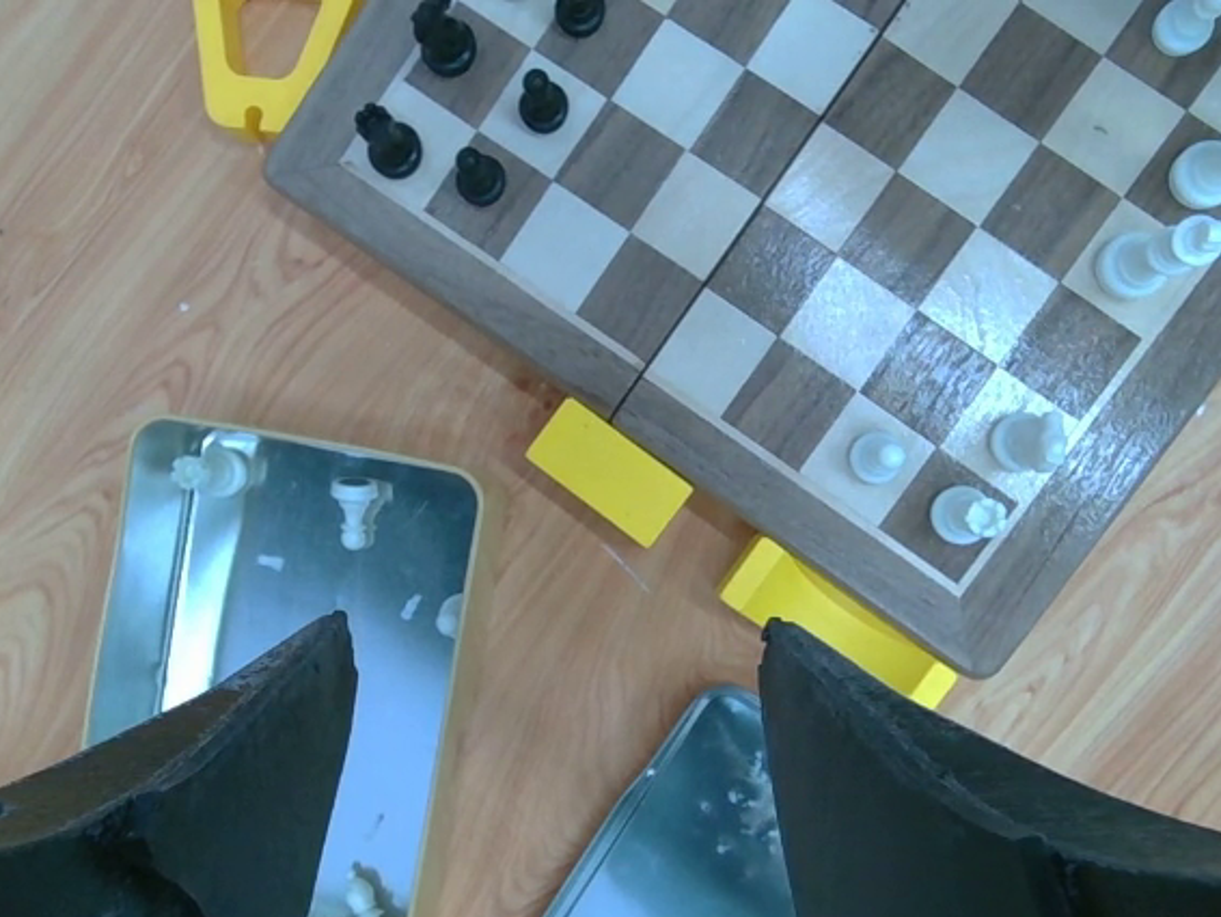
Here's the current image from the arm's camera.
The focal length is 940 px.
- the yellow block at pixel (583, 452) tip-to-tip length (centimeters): 5.0
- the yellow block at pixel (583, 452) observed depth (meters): 0.299
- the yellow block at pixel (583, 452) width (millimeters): 25
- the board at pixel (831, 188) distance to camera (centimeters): 28.7
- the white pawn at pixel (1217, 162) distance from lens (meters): 0.265
